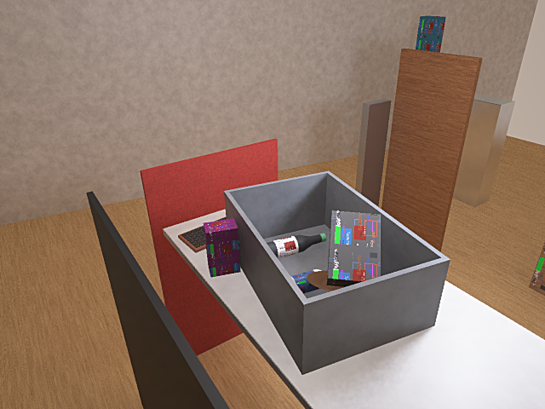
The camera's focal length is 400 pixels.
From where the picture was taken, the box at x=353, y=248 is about 1.093 metres away.
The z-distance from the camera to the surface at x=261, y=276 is 1.121 metres.
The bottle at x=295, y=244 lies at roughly 1.361 metres from the camera.
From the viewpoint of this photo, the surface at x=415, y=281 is 0.975 metres away.
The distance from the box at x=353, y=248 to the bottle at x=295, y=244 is 0.304 metres.
